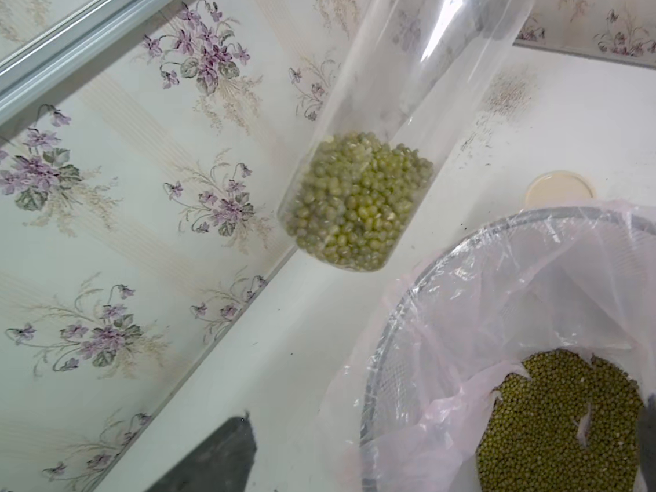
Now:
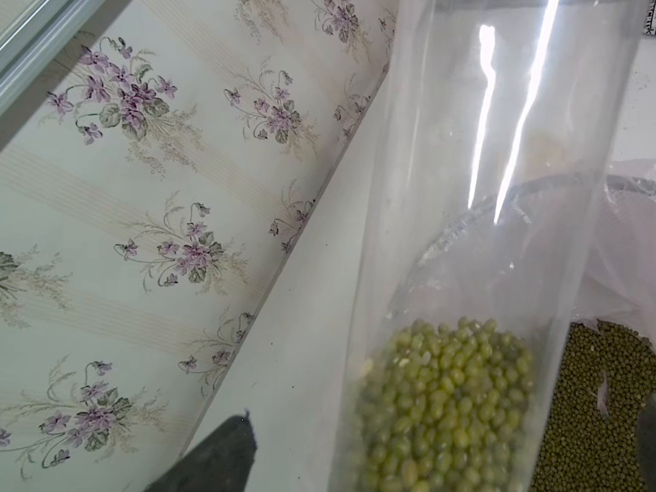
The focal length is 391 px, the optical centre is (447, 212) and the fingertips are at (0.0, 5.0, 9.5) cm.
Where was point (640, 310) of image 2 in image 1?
[636, 347]
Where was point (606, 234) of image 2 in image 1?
[621, 269]
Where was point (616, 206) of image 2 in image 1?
[635, 243]
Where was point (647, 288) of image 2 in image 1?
[646, 328]
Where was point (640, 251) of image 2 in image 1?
[648, 290]
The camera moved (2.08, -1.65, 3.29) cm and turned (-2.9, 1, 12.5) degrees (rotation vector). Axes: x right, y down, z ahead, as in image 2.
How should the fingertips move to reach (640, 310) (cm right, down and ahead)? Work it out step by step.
Match in image 1: (636, 347)
Lens distortion: small, but non-square pixels can throw off triangulation
Depth by eye ≈ 28.8 cm
Right of the camera ≈ 14.2 cm
Down from the camera ≈ 6.8 cm
Offset = (right, down, depth) − fingertips = (14.2, 6.8, 28.8) − (0.0, 5.0, 9.5) = (14.2, 1.8, 19.3) cm
Between the fingers? no
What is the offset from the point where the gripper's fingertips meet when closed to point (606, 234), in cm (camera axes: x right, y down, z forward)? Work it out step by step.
Match in image 1: (621, 269)
Lens distortion: small, but non-square pixels can throw off triangulation
Depth by eye ≈ 23.2 cm
Right of the camera = (x − centre x) × depth / focal length = (606 − 447) × 23.2 / 391 = 9.4 cm
Down from the camera = (y − centre y) × depth / focal length = (234 − 212) × 23.2 / 391 = 1.3 cm
Offset = (right, down, depth) − fingertips = (9.4, 1.3, 23.2) − (0.0, 5.0, 9.5) = (9.4, -3.7, 13.7) cm
Between the fingers? no
